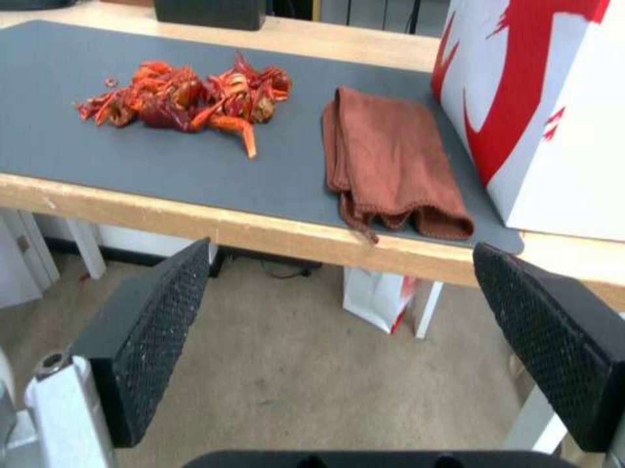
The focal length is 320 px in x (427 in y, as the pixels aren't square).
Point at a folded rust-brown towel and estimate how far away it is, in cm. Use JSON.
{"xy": [388, 158], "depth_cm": 32.4}
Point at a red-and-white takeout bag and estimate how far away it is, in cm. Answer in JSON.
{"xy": [546, 110], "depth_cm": 24.5}
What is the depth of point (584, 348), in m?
0.074
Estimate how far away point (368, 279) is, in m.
1.061
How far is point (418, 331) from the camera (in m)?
1.108
